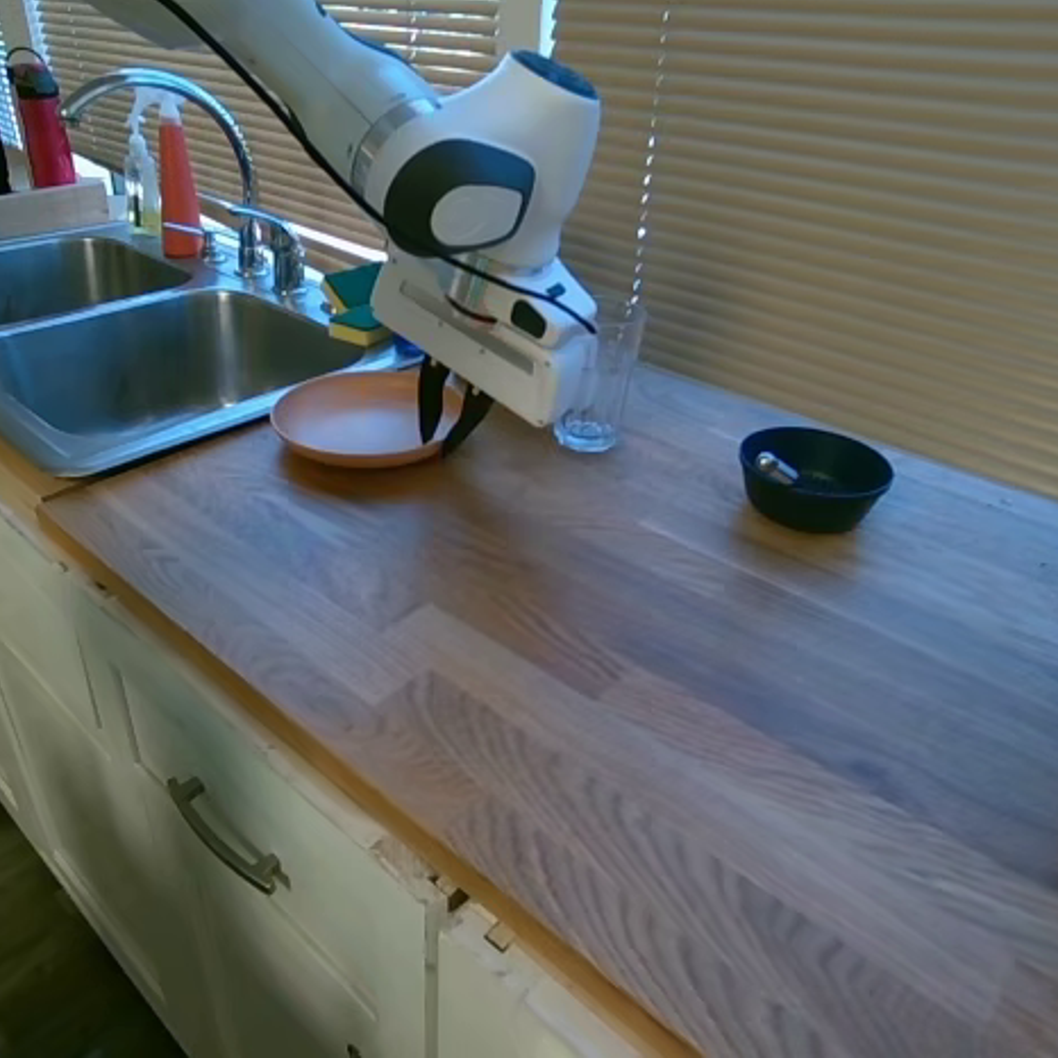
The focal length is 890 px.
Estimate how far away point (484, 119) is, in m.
0.568
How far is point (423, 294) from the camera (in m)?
0.745
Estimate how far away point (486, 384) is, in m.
0.742
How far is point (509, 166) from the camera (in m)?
0.575
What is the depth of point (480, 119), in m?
0.567
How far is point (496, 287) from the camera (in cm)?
66.6
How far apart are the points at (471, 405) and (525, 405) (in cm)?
6.4
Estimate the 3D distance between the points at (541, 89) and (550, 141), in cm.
3.3
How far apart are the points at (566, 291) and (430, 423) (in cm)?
19.0
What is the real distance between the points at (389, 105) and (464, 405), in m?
0.268
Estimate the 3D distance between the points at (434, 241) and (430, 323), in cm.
17.0
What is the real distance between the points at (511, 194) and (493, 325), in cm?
13.8
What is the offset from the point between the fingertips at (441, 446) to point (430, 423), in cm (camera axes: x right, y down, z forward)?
-1.1, -2.0, -1.6
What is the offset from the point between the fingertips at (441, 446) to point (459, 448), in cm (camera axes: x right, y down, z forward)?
1.6, 0.4, -2.5
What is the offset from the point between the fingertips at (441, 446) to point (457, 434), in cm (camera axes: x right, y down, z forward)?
1.4, -0.7, -3.6
